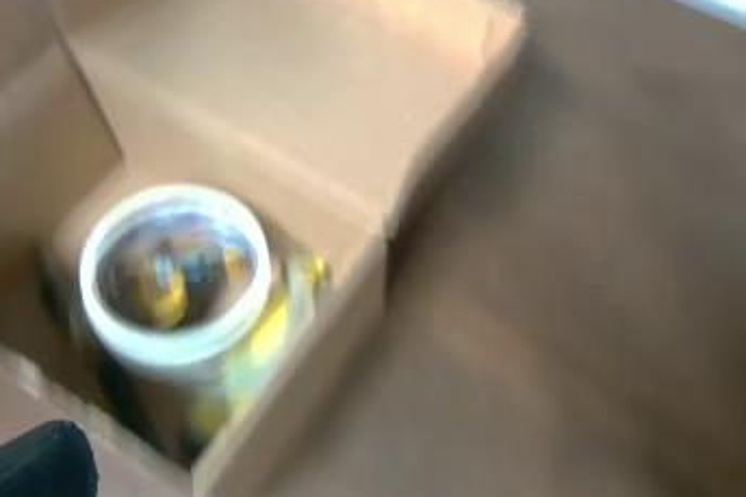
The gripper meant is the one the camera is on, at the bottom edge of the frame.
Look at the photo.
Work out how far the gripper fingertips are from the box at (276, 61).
About 302 millimetres

